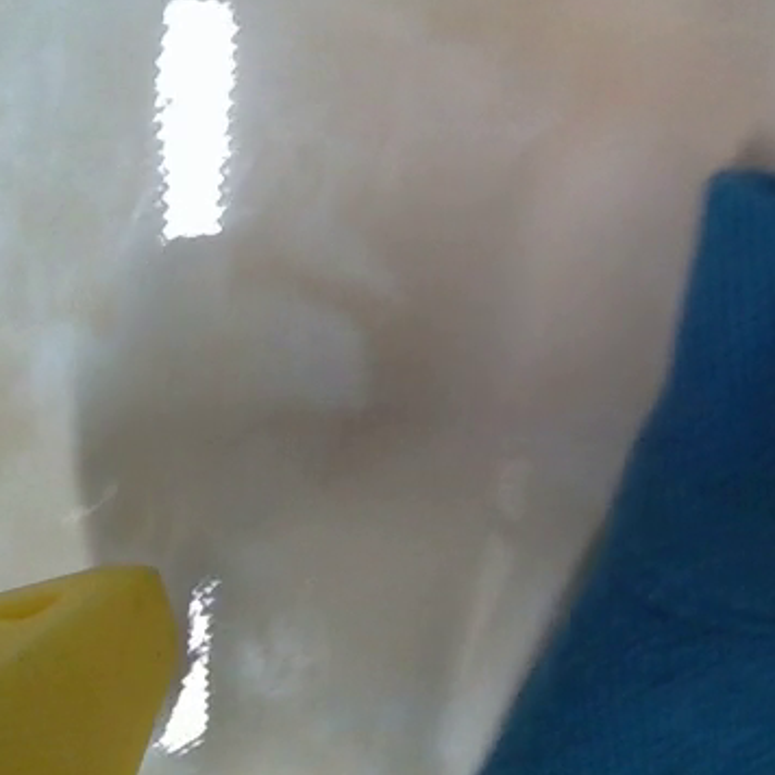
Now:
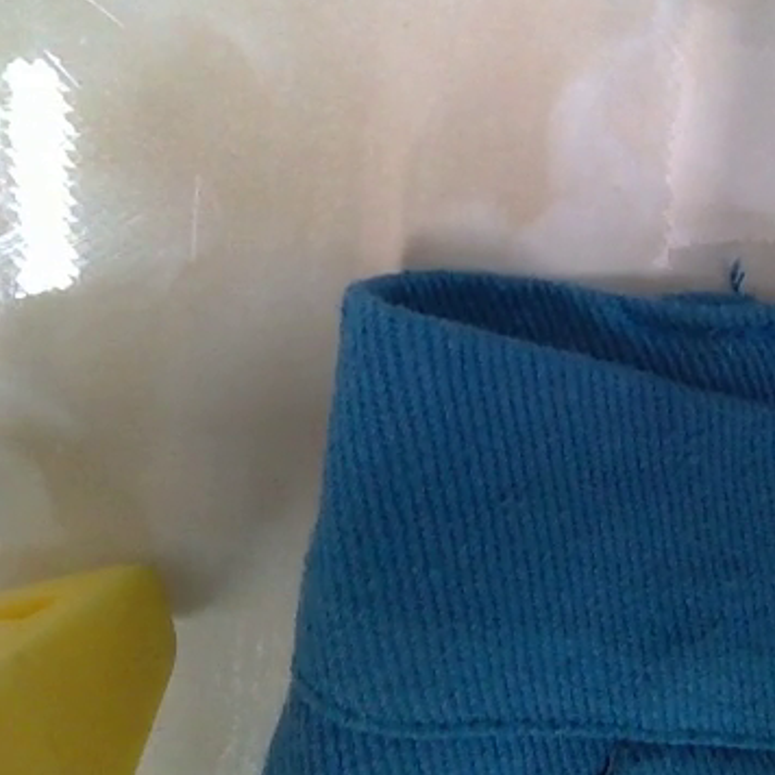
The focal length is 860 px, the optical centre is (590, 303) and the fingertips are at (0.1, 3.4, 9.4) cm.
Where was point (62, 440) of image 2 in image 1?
[386, 307]
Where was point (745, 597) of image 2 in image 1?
out of view
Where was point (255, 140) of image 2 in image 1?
[614, 25]
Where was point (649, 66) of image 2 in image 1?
out of view
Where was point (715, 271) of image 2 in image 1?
out of view
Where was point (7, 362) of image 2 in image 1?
[348, 225]
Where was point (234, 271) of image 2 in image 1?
[579, 151]
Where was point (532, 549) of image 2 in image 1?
out of view
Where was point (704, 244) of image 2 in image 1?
out of view
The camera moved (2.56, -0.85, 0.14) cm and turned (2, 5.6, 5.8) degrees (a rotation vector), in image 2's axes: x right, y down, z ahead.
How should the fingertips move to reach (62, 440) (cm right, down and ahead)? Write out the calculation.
Match in image 1: (386, 307)
Lens distortion: small
Corrected for the turn = (386, 307) rotated by (-2, -5.6, -5.8) degrees = (298, 363)
Disparity in x = 298 - 62 = 236 px
Pixels from centre = 298 - 590 = -292 px
Depth = (focal length · move right - pixels from centre · move ahead) / disparity = (860 · 2.56 - (-292) · 0.14) / 236 = (2201.6 - (-40.88)) / 236 = 2242.48 / 236 = 9.5 cm
Right of the camera = (x - centre x) · depth / focal length = (62 - 590) · 9.5 / 860 = -5.8 cm
Down from the camera = (y - centre y) · depth / focal length = (440 - 303) · 9.5 / 860 = 1.5 cm
Offset = (right, down, depth) - fingertips = (-5.8, 1.5, 9.5) - (0.1, 3.4, 9.4) = (-5.9, -1.9, 0.1) cm
Would closing now pinch that exact spot? no
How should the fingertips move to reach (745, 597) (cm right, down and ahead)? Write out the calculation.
Match in image 1: out of view, so can't triangulate
Depth ≈ 9.5 cm
Right of the camera = (x - centre x) · depth / focal length = (745 - 590) · 9.5 / 860 = 1.7 cm
Down from the camera = (y - centre y) · depth / focal length = (597 - 303) · 9.5 / 860 = 3.2 cm
Offset = (right, down, depth) - fingertips = (1.7, 3.2, 9.5) - (0.1, 3.4, 9.4) = (1.6, -0.2, 0.1) cm
Would closing now pinch that exact spot? yes
